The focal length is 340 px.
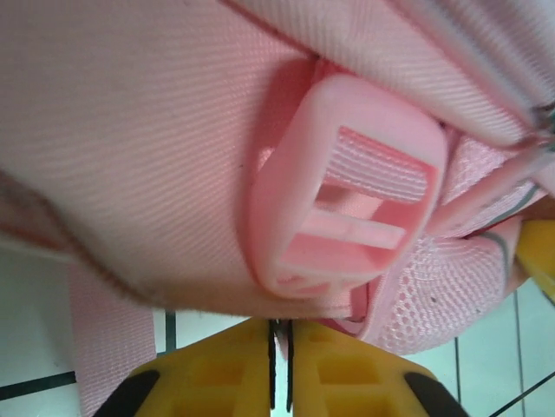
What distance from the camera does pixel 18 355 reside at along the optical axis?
10.3 centimetres

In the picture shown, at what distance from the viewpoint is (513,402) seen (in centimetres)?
28.1

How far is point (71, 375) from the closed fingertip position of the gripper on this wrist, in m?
0.073

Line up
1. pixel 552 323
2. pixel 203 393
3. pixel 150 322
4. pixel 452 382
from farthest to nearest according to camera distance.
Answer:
pixel 552 323, pixel 452 382, pixel 150 322, pixel 203 393

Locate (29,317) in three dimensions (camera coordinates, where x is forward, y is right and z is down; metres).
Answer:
(0.105, -0.076, 0.033)

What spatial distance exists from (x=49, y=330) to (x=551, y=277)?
19.8cm

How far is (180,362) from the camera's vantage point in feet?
0.221

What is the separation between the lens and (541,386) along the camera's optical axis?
1.029 feet

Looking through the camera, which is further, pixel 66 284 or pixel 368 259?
pixel 66 284

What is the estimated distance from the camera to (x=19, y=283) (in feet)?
0.342

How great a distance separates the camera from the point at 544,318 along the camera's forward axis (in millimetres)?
328

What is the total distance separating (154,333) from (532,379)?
0.342 m

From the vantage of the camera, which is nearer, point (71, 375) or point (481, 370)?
point (71, 375)

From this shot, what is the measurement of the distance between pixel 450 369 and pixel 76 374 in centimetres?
22.9

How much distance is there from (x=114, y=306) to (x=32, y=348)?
1.00 inches

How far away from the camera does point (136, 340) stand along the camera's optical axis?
0.122 m

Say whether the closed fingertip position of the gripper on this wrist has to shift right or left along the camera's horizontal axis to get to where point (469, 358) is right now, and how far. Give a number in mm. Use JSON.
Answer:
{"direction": "right", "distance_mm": 140}

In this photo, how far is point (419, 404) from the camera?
0.181ft

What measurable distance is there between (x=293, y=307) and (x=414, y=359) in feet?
0.565

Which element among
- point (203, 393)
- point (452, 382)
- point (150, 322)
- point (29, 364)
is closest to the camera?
point (203, 393)

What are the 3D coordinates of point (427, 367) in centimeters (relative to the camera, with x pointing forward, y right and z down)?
(21.9, 9.8, 10.1)

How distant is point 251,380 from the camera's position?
0.202 ft

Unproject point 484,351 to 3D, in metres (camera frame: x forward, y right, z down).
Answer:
(0.260, 0.160, 0.108)

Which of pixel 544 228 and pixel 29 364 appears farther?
pixel 544 228

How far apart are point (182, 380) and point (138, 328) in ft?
0.229

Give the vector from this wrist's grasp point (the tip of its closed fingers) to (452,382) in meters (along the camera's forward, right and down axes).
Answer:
(0.141, 0.120, 0.084)

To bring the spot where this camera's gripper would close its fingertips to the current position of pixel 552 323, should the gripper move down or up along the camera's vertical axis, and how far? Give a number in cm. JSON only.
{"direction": "down", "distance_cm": 7.9}
